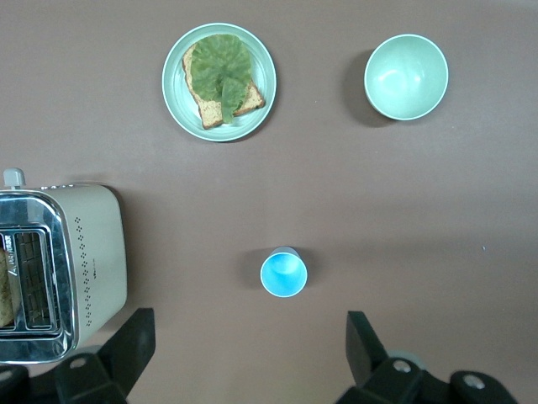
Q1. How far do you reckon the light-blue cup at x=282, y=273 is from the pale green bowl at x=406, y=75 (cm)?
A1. 41.2 centimeters

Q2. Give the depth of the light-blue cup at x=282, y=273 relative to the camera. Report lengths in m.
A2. 0.600 meters

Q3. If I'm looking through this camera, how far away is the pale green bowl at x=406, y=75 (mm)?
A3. 560 millimeters

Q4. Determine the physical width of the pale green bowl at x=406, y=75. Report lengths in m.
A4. 0.130 meters

